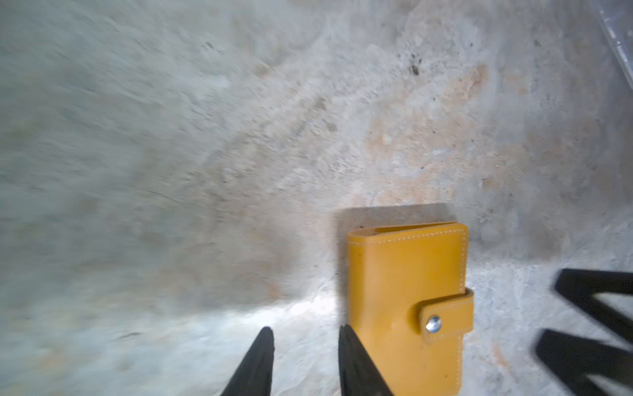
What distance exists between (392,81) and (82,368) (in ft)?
0.689

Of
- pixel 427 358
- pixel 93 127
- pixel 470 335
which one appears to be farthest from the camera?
pixel 470 335

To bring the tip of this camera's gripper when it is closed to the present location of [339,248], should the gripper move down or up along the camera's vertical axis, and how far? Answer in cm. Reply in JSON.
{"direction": "up", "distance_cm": 2.9}

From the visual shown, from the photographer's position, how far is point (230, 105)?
10.8 cm

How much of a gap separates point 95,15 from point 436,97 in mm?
168

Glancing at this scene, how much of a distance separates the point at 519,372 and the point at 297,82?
0.789 ft

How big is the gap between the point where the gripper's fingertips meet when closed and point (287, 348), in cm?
4.1

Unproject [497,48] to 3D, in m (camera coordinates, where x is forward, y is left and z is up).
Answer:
(0.129, -0.112, 0.088)

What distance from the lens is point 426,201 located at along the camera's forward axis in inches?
5.19

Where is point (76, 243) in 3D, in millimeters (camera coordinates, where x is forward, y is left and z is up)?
(102, 107, -15)

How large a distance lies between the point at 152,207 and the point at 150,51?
6.6cm

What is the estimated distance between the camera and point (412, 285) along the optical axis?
118 millimetres

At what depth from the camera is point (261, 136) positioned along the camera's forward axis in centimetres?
11.2

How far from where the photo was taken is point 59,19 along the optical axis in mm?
93

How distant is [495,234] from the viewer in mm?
144

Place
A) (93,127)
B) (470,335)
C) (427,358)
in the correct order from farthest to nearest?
(470,335), (427,358), (93,127)

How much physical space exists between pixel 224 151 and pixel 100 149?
5.3 cm

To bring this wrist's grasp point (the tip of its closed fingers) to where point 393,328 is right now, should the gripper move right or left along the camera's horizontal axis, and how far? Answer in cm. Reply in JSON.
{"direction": "right", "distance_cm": 4.7}

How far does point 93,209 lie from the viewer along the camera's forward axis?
4.02 inches

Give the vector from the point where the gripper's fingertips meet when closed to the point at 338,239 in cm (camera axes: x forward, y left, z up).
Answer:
(2.9, -1.7, 3.4)

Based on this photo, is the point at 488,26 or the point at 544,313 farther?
the point at 544,313

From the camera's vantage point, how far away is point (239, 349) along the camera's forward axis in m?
0.121

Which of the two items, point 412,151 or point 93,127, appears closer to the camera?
point 93,127

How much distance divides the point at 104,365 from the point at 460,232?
0.193 m

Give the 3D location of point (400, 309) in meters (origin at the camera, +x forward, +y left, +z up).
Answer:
(0.119, -0.050, -0.051)

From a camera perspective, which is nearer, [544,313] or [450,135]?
[450,135]

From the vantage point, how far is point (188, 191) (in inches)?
4.27
